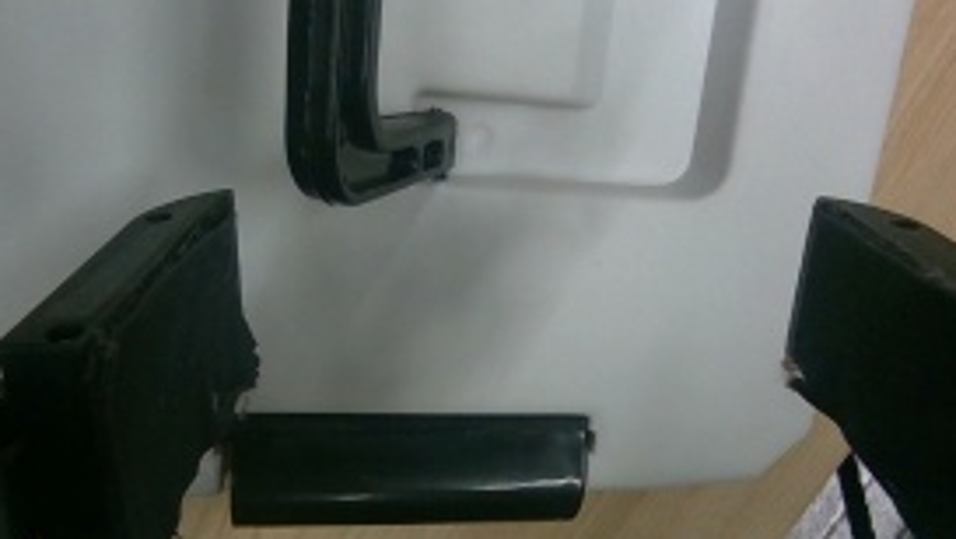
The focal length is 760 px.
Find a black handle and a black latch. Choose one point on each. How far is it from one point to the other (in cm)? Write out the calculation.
Black handle: pixel (344, 8), depth ≈ 8.7 cm
Black latch: pixel (407, 467), depth ≈ 14.5 cm
Difference across the image ≈ 7.1 cm
Depth difference = 14.5 - 8.7 = 5.8 cm
Total distance = √(difference across the image² + depth difference²) = √(7.1² + 5.8²) = 9.2 cm
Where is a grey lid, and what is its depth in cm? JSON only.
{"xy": [141, 22], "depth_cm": 12.2}
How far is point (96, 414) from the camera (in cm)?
6.6
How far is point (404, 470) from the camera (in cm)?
14.4
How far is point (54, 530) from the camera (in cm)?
6.9
